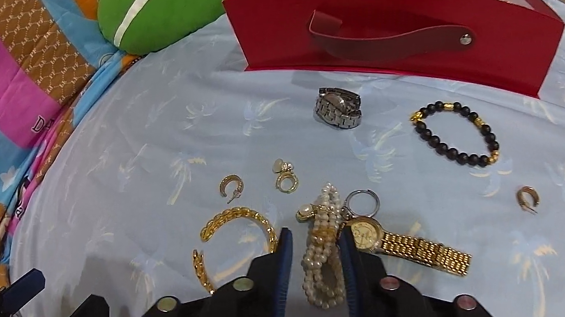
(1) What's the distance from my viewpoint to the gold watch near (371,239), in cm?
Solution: 13.5
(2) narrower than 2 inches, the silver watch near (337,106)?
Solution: Yes.
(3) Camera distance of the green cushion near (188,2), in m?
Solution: 0.395
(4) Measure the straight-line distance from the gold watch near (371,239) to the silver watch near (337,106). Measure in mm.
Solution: 103
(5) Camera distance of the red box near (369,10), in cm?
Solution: 17.6
